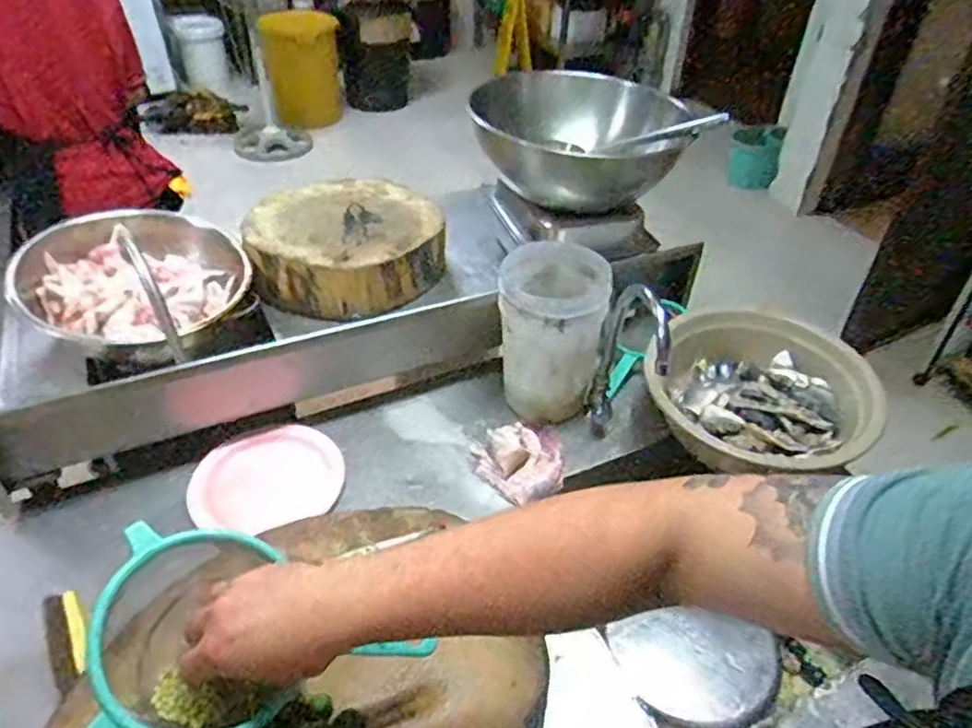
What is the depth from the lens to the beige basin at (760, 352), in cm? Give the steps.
Edge pixels: (648, 390), (884, 391)
Physical size across the view ≈ 37.2 cm
Apparent size = √((884 − 648)² + (391 − 390)²) = 236 px
Focal length ≈ 690 px
Distance from the camera = focal length × physical size ÷ apparent size = 690 × 37.2 ÷ 236 = 108.8 cm
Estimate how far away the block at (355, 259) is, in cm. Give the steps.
Edge pixels: (242, 247), (445, 247)
Physical size across the view ≈ 40.0 cm
Apparent size = 445 − 242 = 203 px
Distance from the camera = focal length × physical size ÷ apparent size = 690 × 40.0 ÷ 203 = 136.0 cm
